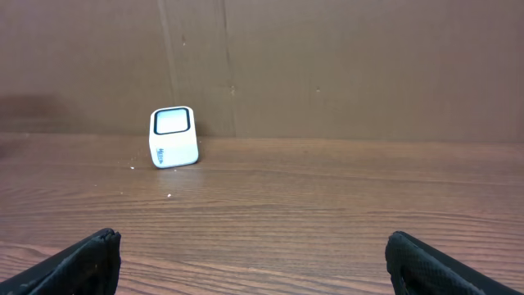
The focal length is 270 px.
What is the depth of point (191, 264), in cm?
31.4
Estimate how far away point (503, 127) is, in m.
0.543
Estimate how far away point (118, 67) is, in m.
0.635
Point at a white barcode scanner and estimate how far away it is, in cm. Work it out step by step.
Location: (173, 147)
Endpoints: (149, 140), (194, 133)
Size in the image = √((194 - 149)² + (140 - 133)²) = 46 px
True size ≈ 8.6 cm
Distance from the camera = focal length · true size / size in the image = 270 · 8.6 / 46 = 50.5 cm
